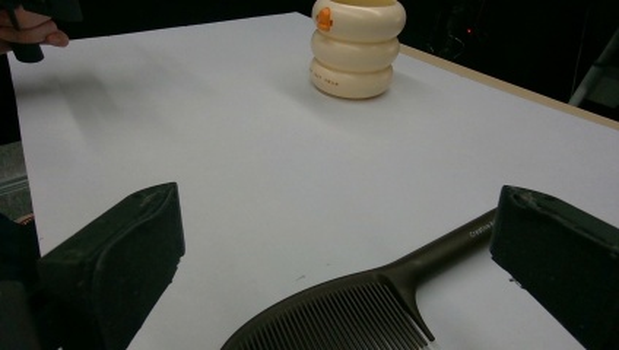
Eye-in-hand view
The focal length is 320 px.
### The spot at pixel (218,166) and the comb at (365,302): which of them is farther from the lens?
spot at pixel (218,166)

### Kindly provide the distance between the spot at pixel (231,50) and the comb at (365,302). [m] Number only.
0.443

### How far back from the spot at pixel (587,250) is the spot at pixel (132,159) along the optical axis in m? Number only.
0.207

